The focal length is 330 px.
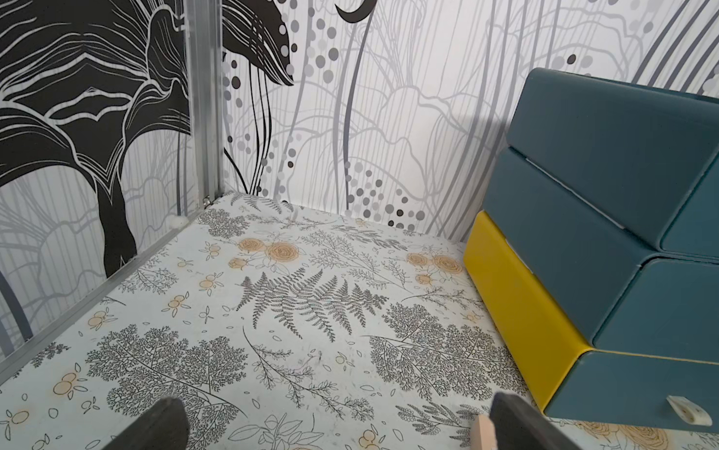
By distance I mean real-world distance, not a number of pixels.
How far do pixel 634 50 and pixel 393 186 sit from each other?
1.029 feet

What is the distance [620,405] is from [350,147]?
0.38 m

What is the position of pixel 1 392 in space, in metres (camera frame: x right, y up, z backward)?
(-0.243, -0.106, -0.203)

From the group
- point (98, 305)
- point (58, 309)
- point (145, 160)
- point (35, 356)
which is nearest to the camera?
point (35, 356)

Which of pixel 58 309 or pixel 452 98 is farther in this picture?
pixel 452 98

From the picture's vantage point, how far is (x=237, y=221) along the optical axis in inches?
16.78

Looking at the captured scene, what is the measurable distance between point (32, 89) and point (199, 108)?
0.22 meters

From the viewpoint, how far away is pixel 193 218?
0.43m

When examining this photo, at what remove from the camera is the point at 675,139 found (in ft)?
0.68

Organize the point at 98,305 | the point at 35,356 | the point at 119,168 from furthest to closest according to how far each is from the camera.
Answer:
1. the point at 119,168
2. the point at 98,305
3. the point at 35,356

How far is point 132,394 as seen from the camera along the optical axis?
0.723ft

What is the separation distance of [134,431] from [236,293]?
0.853 feet

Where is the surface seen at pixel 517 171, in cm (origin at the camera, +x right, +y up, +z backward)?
(16.1, 5.2, -35.2)

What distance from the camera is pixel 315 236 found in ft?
1.44

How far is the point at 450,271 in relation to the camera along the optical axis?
1.420 ft

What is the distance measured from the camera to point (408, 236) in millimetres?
492

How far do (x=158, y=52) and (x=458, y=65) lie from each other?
14.19 inches

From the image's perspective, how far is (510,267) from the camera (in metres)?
0.34

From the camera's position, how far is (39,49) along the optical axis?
238mm

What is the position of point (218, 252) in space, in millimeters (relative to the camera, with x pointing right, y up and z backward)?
(-164, -30, -368)

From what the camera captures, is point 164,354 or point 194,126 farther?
point 194,126

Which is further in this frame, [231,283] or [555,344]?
[231,283]

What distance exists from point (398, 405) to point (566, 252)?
174mm
